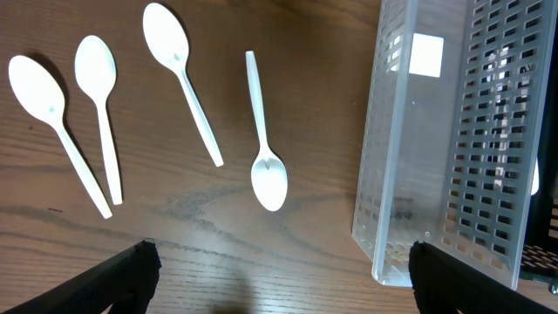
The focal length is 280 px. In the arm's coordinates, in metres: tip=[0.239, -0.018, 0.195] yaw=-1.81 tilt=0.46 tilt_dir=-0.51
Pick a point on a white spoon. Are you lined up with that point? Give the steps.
White spoon: pixel (270, 181)
Where the gripper would land: (254, 187)
Gap right in the image ~ 0.017 m
Gap up in the image ~ 0.006 m
Image right, in the arm's axes = (cos(yaw), sin(yaw)) = (cos(-1.81), sin(-1.81)) = (-0.237, -0.972)
Image up, in the arm's axes = (-sin(yaw), cos(yaw)) = (0.972, -0.237)
Move = gap right * image right + gap up * image up = 0.017 * (-0.237, -0.972) + 0.006 * (0.972, -0.237) = (0.002, -0.018) m
New position = tip + move = (0.239, -0.018) + (0.002, -0.018) = (0.241, -0.036) m
Distance to move = sqrt(0.002**2 + (-0.018)**2) = 0.018 m
Lined up (within 0.02 m)? 0.018 < 0.02, so yes
